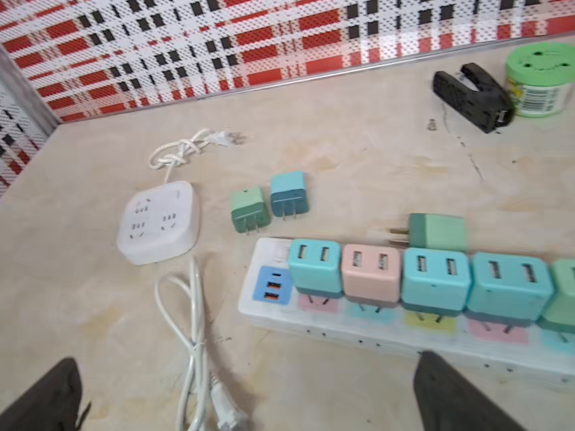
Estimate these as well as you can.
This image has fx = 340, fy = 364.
(1) If horizontal pixel positions are counted from the image's right edge, is the white socket block at pixel (160, 224)'s value smaller or larger than the gripper's?
[1] larger
[2] smaller
Solution: 1
(2) To nudge the white socket block at pixel (160, 224) with the gripper, which way should the gripper head, left or right, from the camera's view?
[1] left
[2] right
Solution: 1
